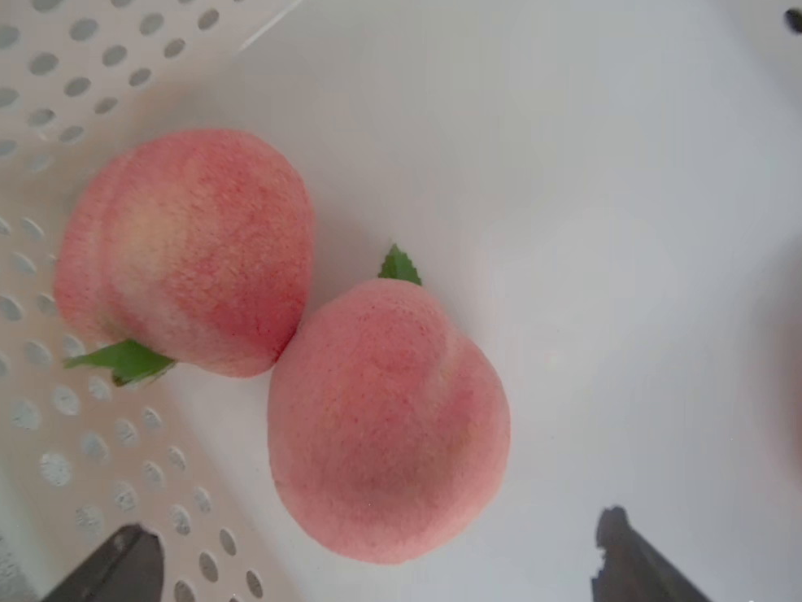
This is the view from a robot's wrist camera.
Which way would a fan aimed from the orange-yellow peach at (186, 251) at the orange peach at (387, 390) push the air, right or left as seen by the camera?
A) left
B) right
B

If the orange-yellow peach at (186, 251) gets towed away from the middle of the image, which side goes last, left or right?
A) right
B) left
A

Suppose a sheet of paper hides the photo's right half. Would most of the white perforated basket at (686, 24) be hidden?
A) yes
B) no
A

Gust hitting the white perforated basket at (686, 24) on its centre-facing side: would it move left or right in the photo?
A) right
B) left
A

